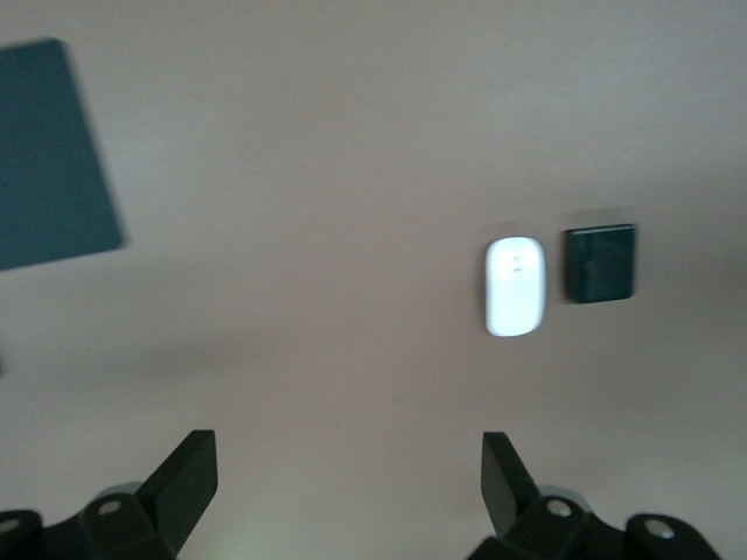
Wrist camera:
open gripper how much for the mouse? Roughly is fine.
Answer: The mouse: about 0.07 metres.
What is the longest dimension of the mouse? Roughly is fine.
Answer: close to 0.11 metres
